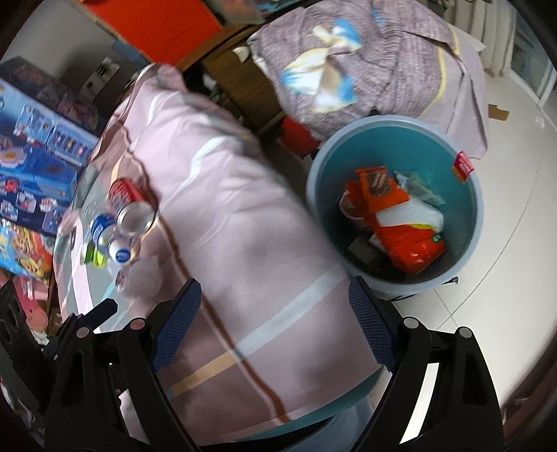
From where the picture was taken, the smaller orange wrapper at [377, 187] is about 11.4in away.
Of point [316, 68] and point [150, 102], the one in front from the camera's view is point [316, 68].
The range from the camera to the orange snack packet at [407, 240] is 9.8in.
